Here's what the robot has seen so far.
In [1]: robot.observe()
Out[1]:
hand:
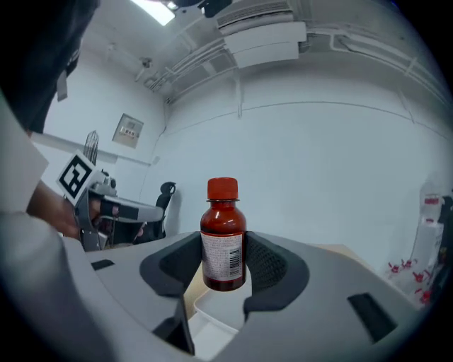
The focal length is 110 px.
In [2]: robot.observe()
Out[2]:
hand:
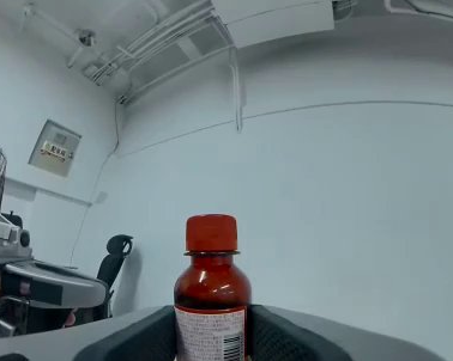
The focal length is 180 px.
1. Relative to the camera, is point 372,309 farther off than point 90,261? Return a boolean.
False
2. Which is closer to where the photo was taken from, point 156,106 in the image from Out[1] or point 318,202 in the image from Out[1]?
Looks like point 318,202 in the image from Out[1].
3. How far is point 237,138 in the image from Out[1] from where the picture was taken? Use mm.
About 1160 mm.
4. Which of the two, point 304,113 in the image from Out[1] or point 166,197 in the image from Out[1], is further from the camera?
Point 166,197 in the image from Out[1] is further away.
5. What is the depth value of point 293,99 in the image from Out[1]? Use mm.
It's 903 mm away.
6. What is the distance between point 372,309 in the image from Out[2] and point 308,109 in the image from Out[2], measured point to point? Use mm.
Roughly 1233 mm.
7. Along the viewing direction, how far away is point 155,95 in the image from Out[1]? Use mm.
1702 mm from the camera.
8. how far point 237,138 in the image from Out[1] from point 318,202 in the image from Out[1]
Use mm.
The distance is about 1013 mm.
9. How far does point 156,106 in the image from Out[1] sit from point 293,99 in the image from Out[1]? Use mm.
roughly 2462 mm
